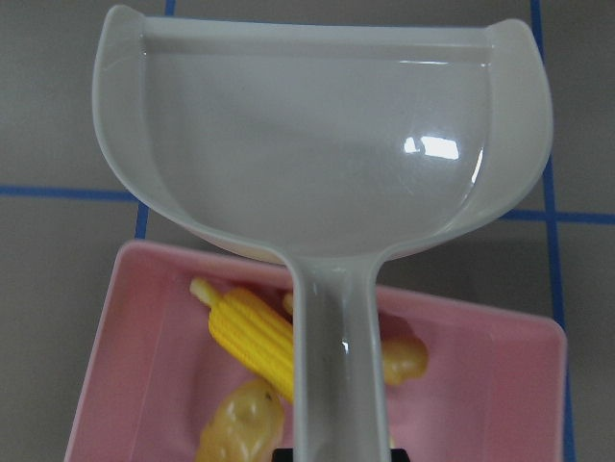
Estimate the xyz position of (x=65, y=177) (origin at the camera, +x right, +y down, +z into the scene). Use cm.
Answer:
(-23.9, -5.5, 44.0)

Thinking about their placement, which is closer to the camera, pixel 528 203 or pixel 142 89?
pixel 142 89

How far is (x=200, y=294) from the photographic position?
398 mm

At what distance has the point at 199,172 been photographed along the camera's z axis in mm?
235

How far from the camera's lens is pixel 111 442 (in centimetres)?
34.9

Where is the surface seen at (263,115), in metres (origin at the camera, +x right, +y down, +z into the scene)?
(-0.025, -0.066, 0.251)

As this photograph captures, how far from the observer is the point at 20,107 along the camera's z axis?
0.456 meters

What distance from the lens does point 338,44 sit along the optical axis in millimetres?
253

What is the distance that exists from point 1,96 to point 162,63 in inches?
12.41

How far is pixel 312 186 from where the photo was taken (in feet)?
0.786

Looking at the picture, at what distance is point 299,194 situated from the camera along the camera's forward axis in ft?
0.778

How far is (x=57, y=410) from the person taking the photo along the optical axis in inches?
15.59

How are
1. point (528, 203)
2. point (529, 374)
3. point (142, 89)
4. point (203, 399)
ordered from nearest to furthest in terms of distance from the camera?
point (142, 89)
point (529, 374)
point (203, 399)
point (528, 203)

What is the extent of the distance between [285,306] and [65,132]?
28.6cm

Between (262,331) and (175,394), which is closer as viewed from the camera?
(262,331)

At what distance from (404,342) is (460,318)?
5.3 centimetres

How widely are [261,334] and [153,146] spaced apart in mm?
187

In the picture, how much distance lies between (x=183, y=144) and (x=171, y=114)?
0.066ft

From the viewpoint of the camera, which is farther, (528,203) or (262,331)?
(528,203)

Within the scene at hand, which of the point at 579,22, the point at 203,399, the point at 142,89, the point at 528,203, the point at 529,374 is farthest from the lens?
the point at 579,22

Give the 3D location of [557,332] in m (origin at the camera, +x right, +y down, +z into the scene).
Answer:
(0.173, 0.068, 0.309)

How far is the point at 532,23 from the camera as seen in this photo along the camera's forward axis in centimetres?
47.0

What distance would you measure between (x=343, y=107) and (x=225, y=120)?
6.7cm
